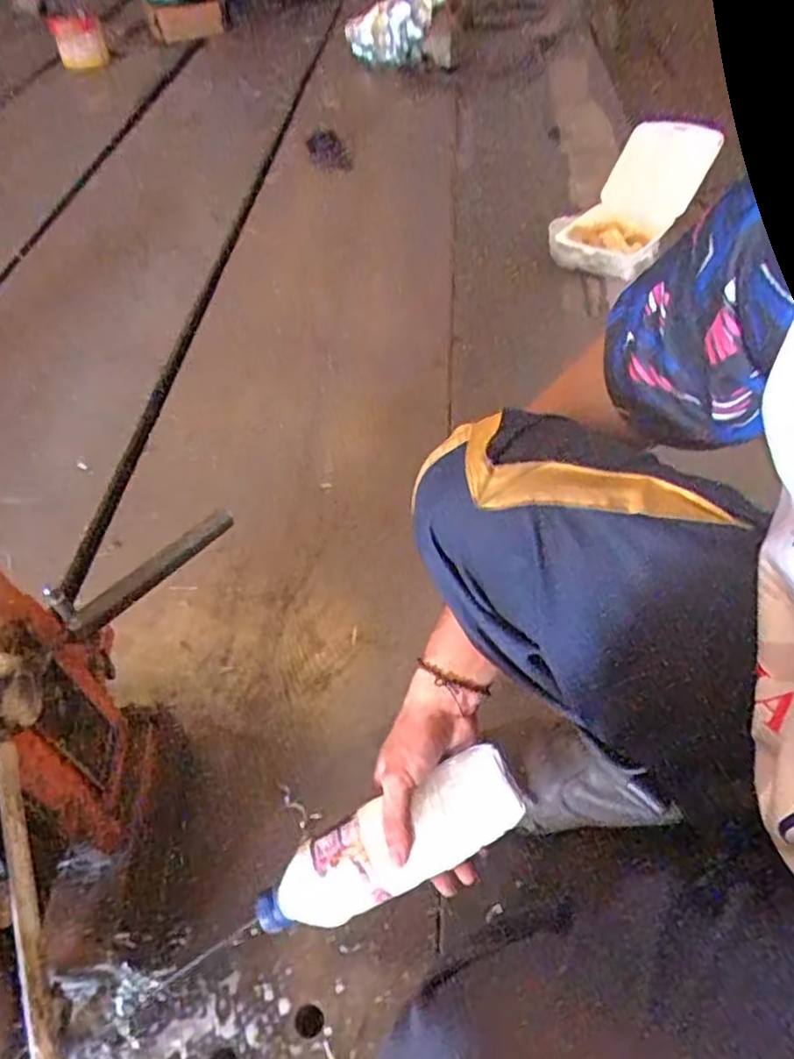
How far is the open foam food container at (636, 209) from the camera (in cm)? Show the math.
Endpoints: (705, 125), (574, 271)
Real size ≈ 39.1 cm
Size in the image = √((705 - 574)² + (271 - 125)²) = 196 px
Focal length ≈ 690 px
Distance = focal length × real size / size in the image = 690 × 39.1 / 196 = 137.6 cm
